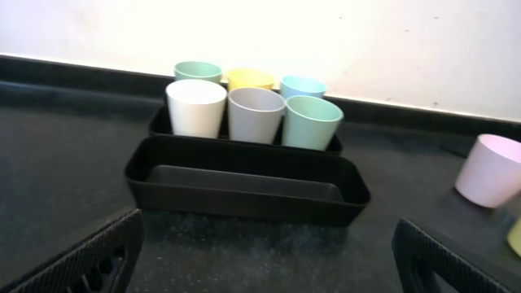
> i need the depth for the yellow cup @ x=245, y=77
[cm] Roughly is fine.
47
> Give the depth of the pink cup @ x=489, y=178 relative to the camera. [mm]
359
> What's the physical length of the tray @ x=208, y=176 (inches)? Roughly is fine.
11
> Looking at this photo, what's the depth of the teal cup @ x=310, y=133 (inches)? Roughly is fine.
14
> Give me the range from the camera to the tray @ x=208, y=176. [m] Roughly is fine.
0.35
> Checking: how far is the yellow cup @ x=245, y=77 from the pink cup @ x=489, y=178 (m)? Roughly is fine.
0.39
